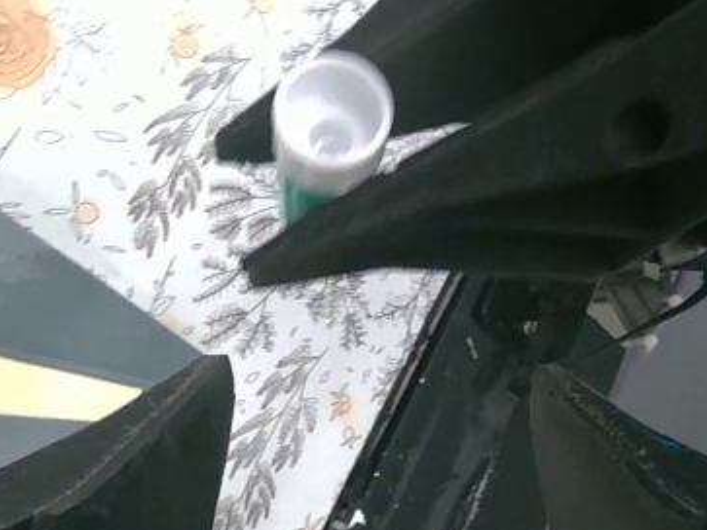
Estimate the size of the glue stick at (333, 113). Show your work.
Actual size: about 2.4 cm
Edge pixels: (333, 51), (333, 197)
Size in the image = 197 - 51 = 146 px
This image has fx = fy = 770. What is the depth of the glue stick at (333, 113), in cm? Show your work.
Distance = focal length * actual size / size in the image = 770 * 2.4 / 146 = 12.7 cm
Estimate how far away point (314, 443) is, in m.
0.364
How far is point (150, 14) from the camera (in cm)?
33.5
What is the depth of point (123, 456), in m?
0.093
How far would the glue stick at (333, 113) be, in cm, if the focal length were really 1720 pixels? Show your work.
Distance = focal length * actual size / size in the image = 1720 * 2.4 / 146 = 28.3 cm
